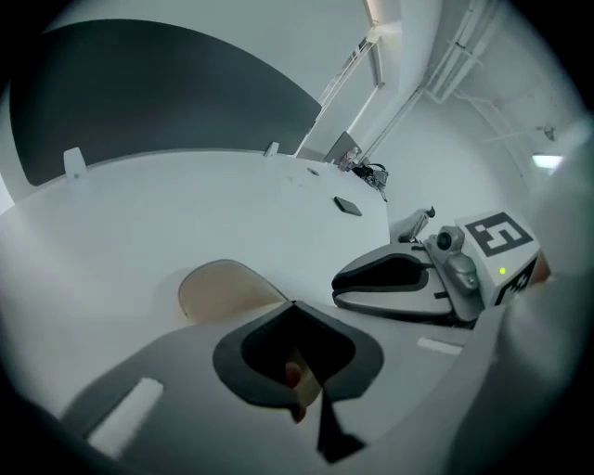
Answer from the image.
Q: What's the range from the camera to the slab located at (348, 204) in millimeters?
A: about 519 millimeters
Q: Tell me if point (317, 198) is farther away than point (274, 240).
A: yes
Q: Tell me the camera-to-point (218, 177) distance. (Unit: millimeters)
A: about 242 millimeters
